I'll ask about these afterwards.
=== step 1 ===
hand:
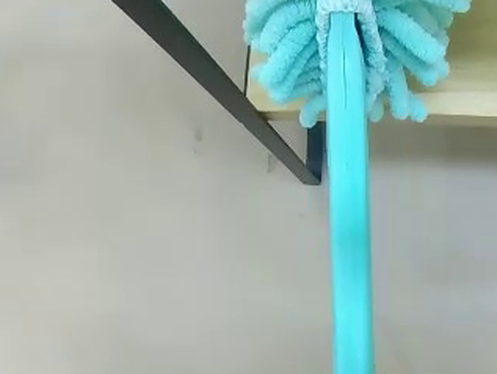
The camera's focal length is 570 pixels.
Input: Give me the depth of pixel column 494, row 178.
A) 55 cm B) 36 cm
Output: B
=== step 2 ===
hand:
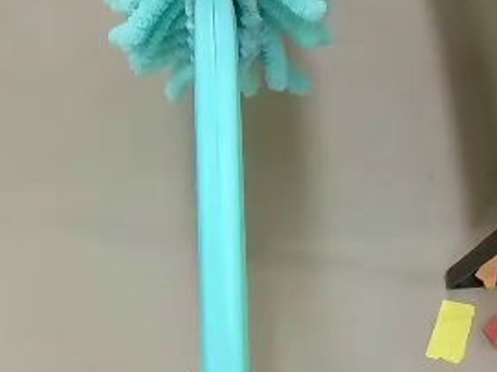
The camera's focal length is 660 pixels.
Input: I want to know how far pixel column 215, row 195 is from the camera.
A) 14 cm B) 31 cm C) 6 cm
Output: A
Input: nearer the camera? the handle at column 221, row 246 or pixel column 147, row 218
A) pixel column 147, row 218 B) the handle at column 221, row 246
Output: B
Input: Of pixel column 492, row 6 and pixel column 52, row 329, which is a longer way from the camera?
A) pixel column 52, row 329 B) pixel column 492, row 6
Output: B
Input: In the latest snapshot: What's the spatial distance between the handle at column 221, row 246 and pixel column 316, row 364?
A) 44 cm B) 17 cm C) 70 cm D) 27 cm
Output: D
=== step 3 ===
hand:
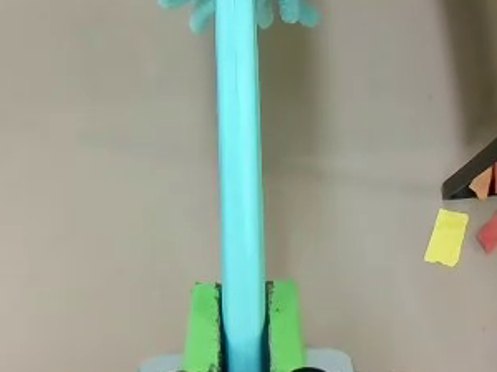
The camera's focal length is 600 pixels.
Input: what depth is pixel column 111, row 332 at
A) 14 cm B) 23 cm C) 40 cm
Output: C
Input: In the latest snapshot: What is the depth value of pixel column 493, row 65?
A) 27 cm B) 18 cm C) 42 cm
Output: C
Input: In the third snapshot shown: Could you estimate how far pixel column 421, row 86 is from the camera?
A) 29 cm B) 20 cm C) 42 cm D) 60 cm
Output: C
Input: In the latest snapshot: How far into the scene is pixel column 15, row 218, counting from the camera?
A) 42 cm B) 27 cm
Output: A
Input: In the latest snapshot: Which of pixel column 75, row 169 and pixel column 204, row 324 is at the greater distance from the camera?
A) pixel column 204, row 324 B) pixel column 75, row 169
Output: B
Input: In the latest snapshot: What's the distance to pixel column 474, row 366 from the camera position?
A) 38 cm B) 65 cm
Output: A
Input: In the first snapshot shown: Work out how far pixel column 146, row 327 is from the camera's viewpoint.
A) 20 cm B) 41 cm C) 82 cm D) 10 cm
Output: B
